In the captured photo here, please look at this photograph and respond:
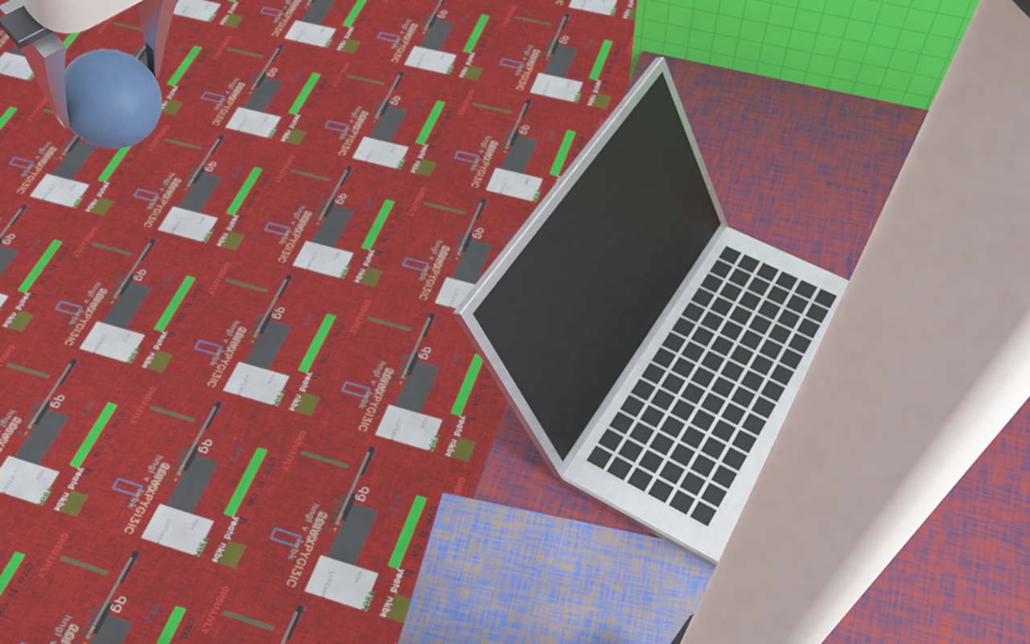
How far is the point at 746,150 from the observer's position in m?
1.09

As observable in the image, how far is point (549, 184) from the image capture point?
2118mm

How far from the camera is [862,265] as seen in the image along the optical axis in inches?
11.72

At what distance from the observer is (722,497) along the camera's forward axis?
0.86 meters

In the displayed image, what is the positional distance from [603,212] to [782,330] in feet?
0.68

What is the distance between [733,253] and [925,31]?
0.988 ft

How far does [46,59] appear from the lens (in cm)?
52.0

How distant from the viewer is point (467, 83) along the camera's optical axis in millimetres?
2283

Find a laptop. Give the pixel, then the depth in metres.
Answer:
[649, 328], 0.938 metres

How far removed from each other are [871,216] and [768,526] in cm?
70.5

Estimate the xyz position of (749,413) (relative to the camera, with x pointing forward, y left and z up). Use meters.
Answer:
(0.900, -0.198, -0.077)

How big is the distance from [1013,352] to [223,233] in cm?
193.1

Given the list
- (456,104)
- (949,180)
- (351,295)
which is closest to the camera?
(949,180)

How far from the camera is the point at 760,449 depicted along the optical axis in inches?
34.70

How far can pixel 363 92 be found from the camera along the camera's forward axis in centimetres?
227.1

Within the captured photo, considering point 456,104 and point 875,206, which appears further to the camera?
point 456,104

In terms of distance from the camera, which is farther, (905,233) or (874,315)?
(874,315)

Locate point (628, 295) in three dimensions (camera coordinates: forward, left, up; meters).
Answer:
(0.907, -0.096, 0.023)
